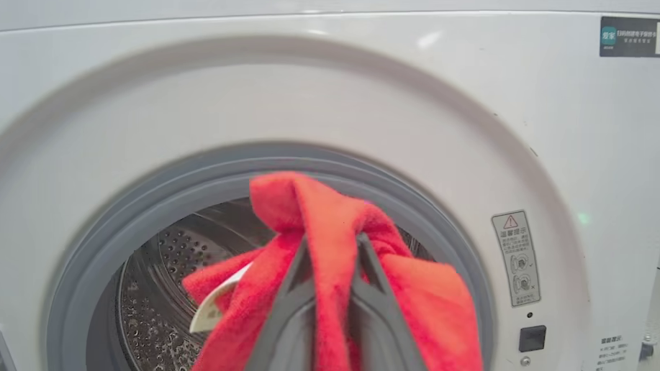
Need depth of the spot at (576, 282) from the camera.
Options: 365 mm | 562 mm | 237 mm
237 mm

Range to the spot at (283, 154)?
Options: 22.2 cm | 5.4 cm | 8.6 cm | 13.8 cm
22.2 cm

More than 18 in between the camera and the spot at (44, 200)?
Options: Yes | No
No

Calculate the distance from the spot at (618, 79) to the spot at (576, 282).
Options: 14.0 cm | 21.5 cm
14.0 cm

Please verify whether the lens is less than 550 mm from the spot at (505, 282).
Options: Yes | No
Yes

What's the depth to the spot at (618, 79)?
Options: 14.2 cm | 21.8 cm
21.8 cm

